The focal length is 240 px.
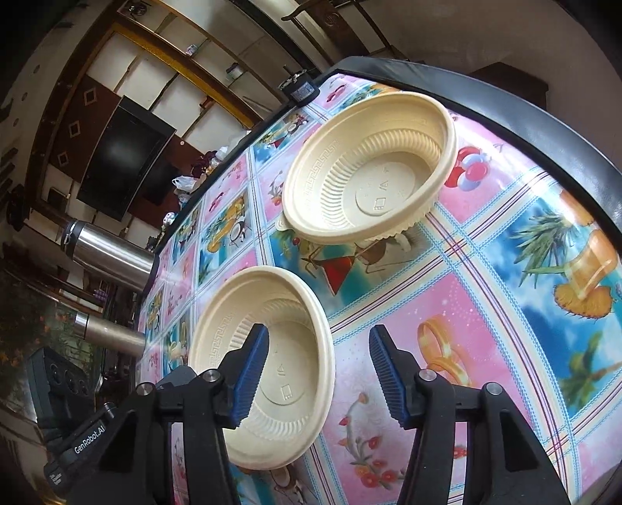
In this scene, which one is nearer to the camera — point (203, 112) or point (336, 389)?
point (336, 389)

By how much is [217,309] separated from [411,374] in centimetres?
16.5

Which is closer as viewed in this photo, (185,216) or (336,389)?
(336,389)

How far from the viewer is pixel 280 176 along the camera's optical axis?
0.307m

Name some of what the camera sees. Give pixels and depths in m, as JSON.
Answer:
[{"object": "tabletop", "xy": [486, 311], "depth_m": 0.109}]

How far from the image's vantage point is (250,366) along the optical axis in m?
0.089

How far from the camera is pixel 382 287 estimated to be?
158 millimetres

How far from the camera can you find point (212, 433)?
0.051 metres

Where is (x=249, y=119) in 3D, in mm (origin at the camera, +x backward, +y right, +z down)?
(-1838, -625, -1363)

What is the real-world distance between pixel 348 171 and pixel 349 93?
197 mm

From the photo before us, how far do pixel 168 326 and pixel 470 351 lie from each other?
17.31 inches

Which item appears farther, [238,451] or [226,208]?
[226,208]

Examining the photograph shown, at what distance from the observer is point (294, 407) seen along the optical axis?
0.522ft

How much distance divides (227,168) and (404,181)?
1.434ft

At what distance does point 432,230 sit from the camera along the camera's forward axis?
0.488 ft

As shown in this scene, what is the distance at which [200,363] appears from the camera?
7.06 inches

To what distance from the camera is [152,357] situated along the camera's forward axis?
371 mm

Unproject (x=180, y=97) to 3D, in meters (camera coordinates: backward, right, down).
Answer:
(-1.475, -1.229, -1.523)
